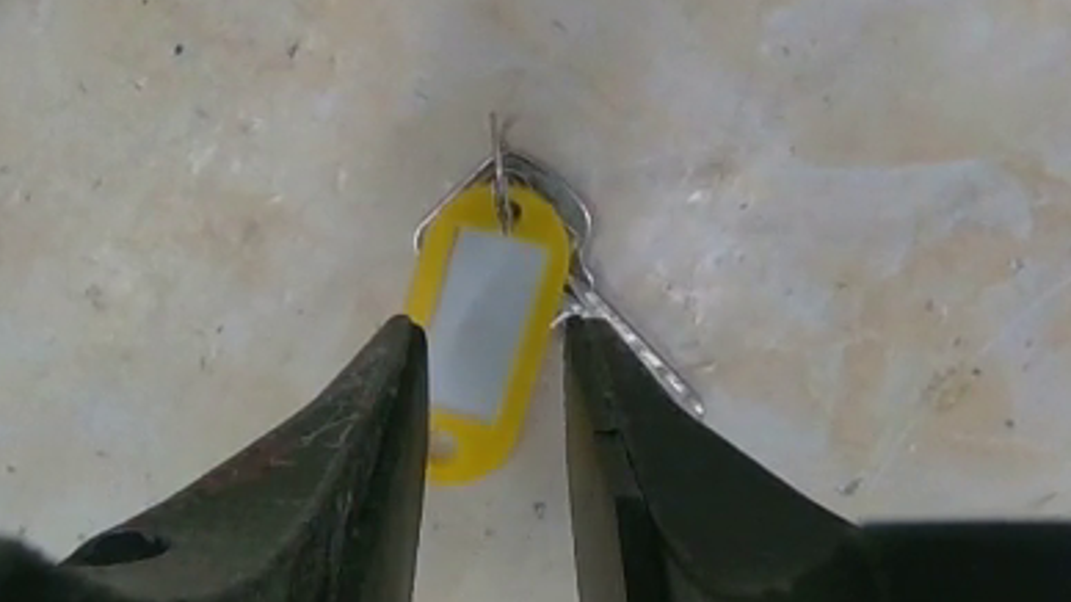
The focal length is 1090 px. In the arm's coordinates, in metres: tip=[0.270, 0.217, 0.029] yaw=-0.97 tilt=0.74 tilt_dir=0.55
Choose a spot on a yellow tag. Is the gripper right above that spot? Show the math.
Yellow tag: pixel (484, 294)
Going straight down, the gripper lands at: (499, 309)
Offset right in the picture: about -0.003 m
Offset up in the picture: about 0.003 m
Picture right, in the arm's axes = (cos(yaw), sin(yaw)) = (cos(-0.97), sin(-0.97)) = (0.565, -0.825)
Picture up, in the arm's axes = (-sin(yaw), cos(yaw)) = (0.825, 0.565)
Move = offset right * picture right + offset up * picture up = -0.003 * (0.565, -0.825) + 0.003 * (0.825, 0.565) = (0.001, 0.004) m
Target = tip + move = (0.270, 0.217) + (0.001, 0.004) = (0.271, 0.221) m
Length of the move = sqrt(0.001^2 + 0.004^2) = 0.004 m
Lined up (within 0.02 m)? 0.004 < 0.02, so yes
